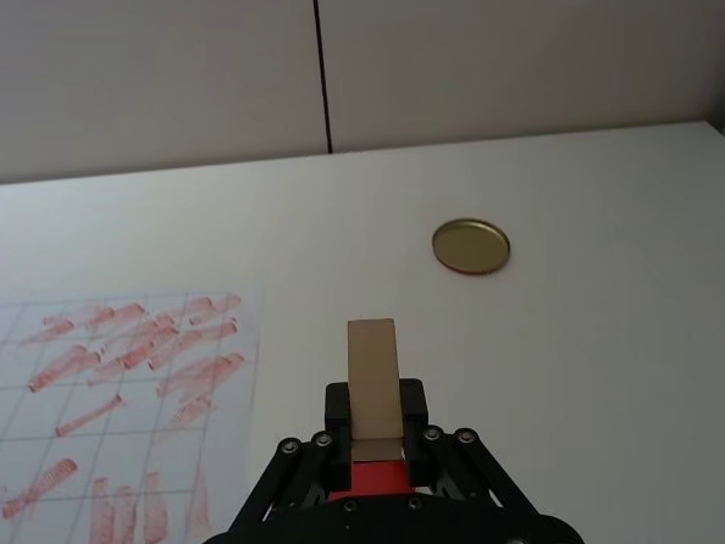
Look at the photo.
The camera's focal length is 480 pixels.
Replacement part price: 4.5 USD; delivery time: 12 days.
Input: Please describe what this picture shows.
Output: A black robotic gripper holds a light brown rectangular block above a white surface, on which there are a round gold-coloured lid-like object and a gridded sheet of paper with red marks.
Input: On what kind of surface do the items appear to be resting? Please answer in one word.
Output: Table
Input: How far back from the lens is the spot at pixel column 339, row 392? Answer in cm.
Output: 16.5 cm.
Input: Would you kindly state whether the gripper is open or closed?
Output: The gripper is closed around an object.
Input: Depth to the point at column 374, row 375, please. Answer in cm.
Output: 16.8 cm.
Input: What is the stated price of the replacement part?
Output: The stated price of the replacement part is 4.5 USD.
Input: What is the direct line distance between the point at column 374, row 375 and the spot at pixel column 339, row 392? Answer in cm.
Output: 1.3 cm.
